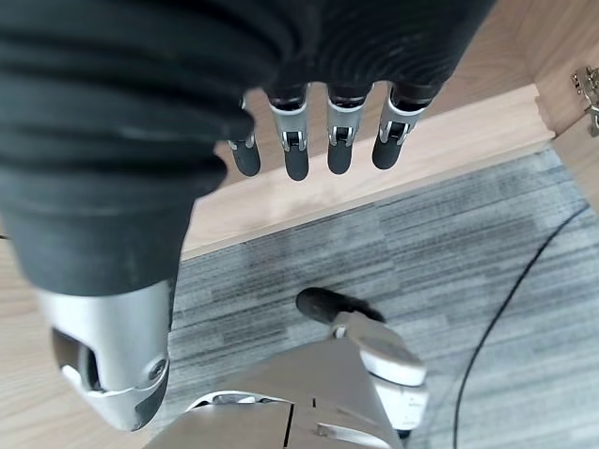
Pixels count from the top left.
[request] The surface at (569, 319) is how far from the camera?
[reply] ~22.4 inches
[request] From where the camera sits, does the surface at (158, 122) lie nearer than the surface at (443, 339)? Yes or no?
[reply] Yes
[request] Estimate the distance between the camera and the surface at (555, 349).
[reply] ~22.2 inches
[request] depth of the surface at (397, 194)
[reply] ~25.4 inches
